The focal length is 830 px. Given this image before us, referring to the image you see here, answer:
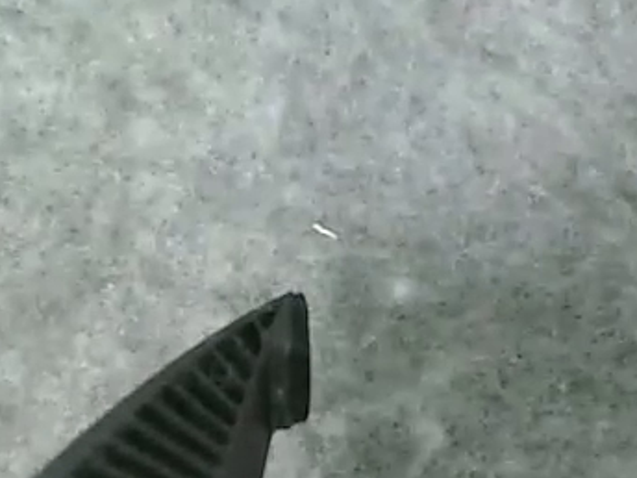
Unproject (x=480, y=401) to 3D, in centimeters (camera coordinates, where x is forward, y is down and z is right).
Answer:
(13.6, 2.6, 2.6)

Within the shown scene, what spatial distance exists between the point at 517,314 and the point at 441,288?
0.01 meters

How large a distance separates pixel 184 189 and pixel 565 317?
0.07 metres

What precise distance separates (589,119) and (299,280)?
0.06m

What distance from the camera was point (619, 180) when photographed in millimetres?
136

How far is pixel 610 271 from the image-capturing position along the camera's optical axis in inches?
5.33

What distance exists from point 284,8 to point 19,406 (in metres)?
0.08

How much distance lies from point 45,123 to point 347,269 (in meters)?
0.06

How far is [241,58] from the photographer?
5.51 inches

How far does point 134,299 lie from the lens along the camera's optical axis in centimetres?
14.0

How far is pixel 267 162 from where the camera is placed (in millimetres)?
139

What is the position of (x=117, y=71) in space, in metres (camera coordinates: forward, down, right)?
(0.141, -0.028, -0.033)

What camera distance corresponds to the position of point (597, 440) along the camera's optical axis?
13.5 cm

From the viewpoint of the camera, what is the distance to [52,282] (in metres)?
0.14

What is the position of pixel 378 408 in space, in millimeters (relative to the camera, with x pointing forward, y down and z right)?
(137, 27, 10)

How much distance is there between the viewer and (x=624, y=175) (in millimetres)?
136

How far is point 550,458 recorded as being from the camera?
0.443 ft
